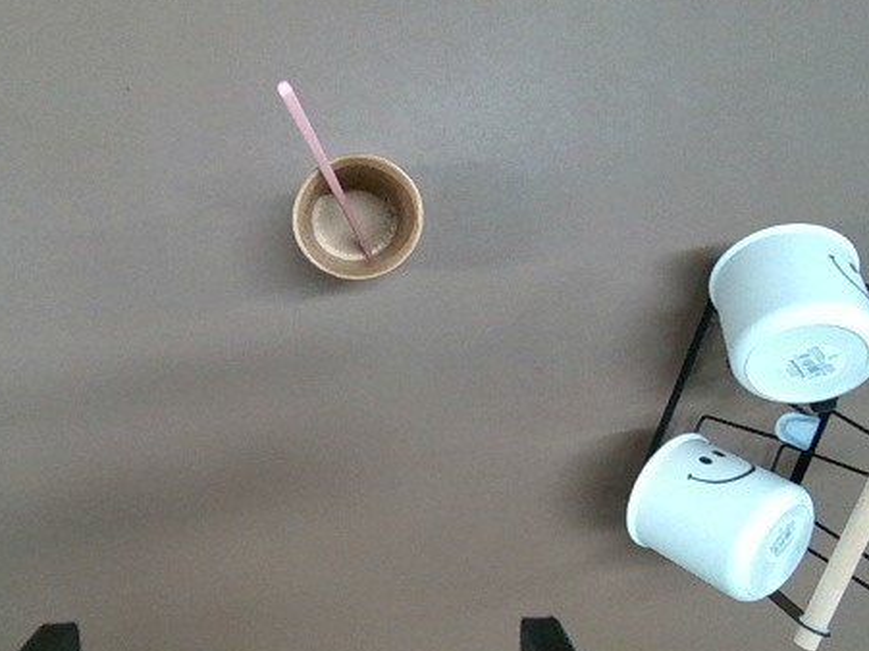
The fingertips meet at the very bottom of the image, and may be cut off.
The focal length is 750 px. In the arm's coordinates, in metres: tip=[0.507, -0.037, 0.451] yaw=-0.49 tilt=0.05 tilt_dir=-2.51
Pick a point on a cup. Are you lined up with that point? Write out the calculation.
Cup: pixel (787, 289)
Going straight down, the gripper lands at: (347, 341)
Error right in the image ≈ 0.277 m
Error up in the image ≈ 0.049 m
Image right, in the arm's axes = (cos(yaw), sin(yaw)) = (cos(-0.49), sin(-0.49)) = (0.882, -0.471)
Image up, in the arm's axes = (-sin(yaw), cos(yaw)) = (0.471, 0.882)
Move = error right · image right + error up · image up = 0.277 · (0.882, -0.471) + 0.049 · (0.471, 0.882) = (0.267, -0.087) m
Goal = tip + move = (0.507, -0.037) + (0.267, -0.087) = (0.774, -0.124) m
Distance to move = √(0.267² + (-0.087)²) = 0.281 m
Lined up (within 0.02 m)? 0.281 ≥ 0.02, so no
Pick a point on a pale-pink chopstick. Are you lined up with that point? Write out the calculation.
Pale-pink chopstick: pixel (338, 193)
Going straight down, the gripper lands at: (347, 341)
Error right in the image ≈ -0.004 m
Error up in the image ≈ 0.114 m
Image right, in the arm's axes = (cos(yaw), sin(yaw)) = (cos(-0.49), sin(-0.49)) = (0.882, -0.471)
Image up, in the arm's axes = (-sin(yaw), cos(yaw)) = (0.471, 0.882)
Move = error right · image right + error up · image up = -0.004 · (0.882, -0.471) + 0.114 · (0.471, 0.882) = (0.050, 0.102) m
Goal = tip + move = (0.507, -0.037) + (0.050, 0.102) = (0.557, 0.065) m
Distance to move = √(0.050² + 0.102²) = 0.114 m
Lined up (within 0.02 m)? 0.114 ≥ 0.02, so no
